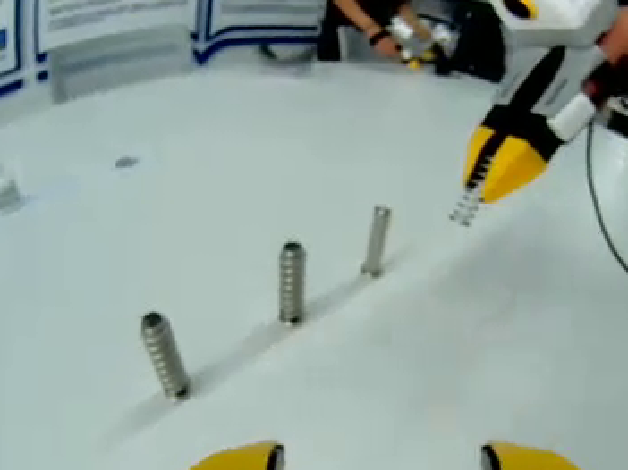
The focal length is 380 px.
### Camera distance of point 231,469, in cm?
about 8.4 centimeters

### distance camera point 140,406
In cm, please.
about 18.3 centimeters

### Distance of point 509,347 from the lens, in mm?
about 230 millimeters

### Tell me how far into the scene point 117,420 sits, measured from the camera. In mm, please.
about 173 millimeters

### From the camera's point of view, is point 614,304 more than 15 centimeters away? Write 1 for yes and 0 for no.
1

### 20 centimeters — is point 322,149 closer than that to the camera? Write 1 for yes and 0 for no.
0

